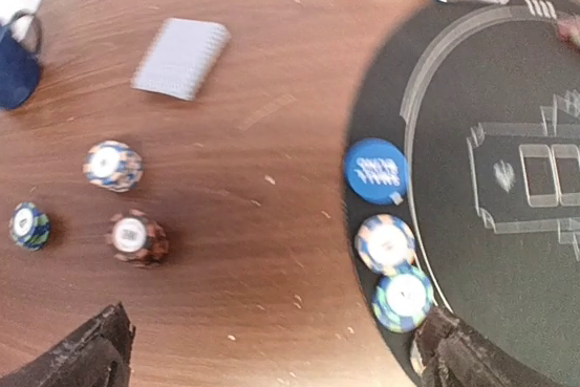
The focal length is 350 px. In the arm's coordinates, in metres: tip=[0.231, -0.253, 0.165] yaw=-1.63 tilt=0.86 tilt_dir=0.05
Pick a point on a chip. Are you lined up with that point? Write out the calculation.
Chip: at (384, 240)
Spot straight below the gripper: (301, 313)
Offset right in the image: about 0.060 m
Offset up in the image: about 0.051 m
Image right, in the arm's axes = (cos(yaw), sin(yaw)) = (cos(-1.63), sin(-1.63)) = (-0.059, -0.998)
Image up, in the arm's axes = (-sin(yaw), cos(yaw)) = (0.998, -0.059)
Move = offset right * image right + offset up * image up = 0.060 * (-0.059, -0.998) + 0.051 * (0.998, -0.059) = (0.047, -0.063) m
New position = tip + move = (0.231, -0.253) + (0.047, -0.063) = (0.278, -0.316) m
Distance to move = sqrt(0.047^2 + (-0.063)^2) = 0.079 m
Lined up (within 0.02 m)? 0.079 >= 0.02, so no
